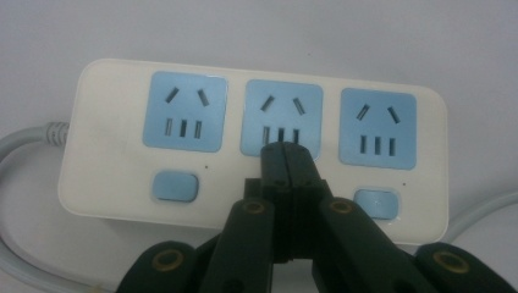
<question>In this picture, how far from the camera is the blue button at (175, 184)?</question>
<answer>10.5 cm</answer>
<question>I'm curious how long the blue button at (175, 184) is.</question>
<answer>1.7 cm</answer>
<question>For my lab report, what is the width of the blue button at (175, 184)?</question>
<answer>1.1 cm</answer>
